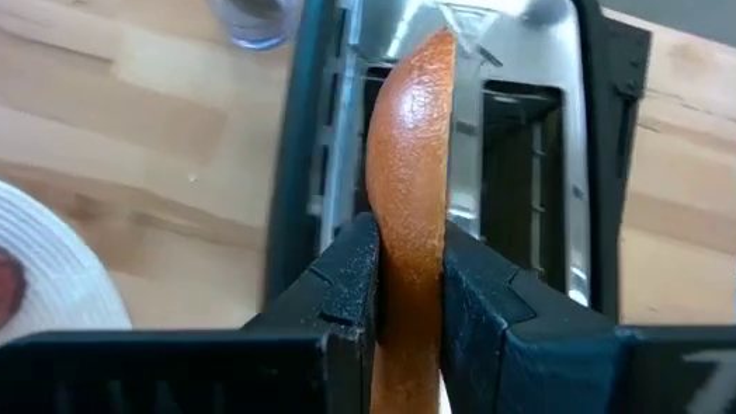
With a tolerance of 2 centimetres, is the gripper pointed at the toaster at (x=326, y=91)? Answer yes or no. no
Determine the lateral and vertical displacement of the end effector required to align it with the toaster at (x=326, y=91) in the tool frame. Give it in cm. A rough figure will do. 3 left / 2 up
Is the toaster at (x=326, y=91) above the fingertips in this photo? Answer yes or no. yes
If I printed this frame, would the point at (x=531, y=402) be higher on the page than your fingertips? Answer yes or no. no
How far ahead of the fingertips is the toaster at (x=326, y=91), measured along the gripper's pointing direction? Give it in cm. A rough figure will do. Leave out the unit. 7
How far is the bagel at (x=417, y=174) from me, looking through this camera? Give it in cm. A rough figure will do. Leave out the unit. 9
